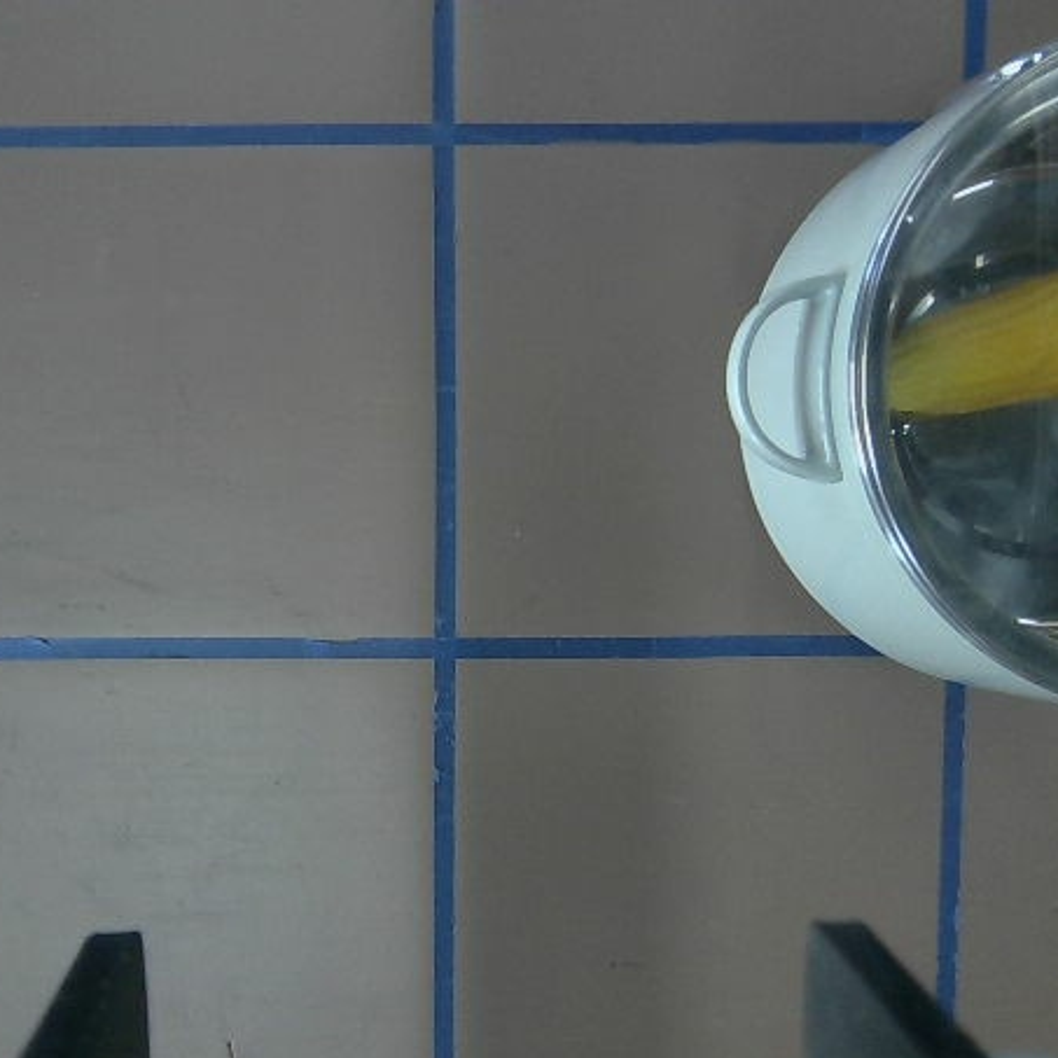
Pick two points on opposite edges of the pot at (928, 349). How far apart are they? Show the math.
Real size ≈ 20.4 cm
Edge pixels: (924, 124), (924, 671)
Size in the image = 671 − 124 = 547 px
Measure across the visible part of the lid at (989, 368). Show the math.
Real size ≈ 19.0 cm
Edge pixels: (989, 96), (989, 652)
Size in the image = 652 − 96 = 556 px
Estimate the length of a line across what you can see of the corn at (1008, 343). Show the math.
Real size ≈ 4.3 cm
Edge pixels: (996, 294), (1023, 400)
Size in the image = √((1023 − 996)² + (400 − 294)²) = 109 px
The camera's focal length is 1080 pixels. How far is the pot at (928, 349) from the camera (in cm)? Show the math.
Distance from the camera = focal length × real size ÷ size in the image = 1080 × 20.4 ÷ 547 = 40.3 cm
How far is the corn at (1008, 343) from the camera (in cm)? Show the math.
Distance from the camera = focal length × real size ÷ size in the image = 1080 × 4.3 ÷ 109 = 42.6 cm
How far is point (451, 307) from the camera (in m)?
0.500
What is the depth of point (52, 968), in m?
0.517
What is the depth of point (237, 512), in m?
0.506
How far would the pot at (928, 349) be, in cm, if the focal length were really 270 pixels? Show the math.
Distance from the camera = focal length × real size ÷ size in the image = 270 × 20.4 ÷ 547 = 10.1 cm
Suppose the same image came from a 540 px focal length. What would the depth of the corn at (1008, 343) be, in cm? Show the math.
Distance from the camera = focal length × real size ÷ size in the image = 540 × 4.3 ÷ 109 = 21.3 cm
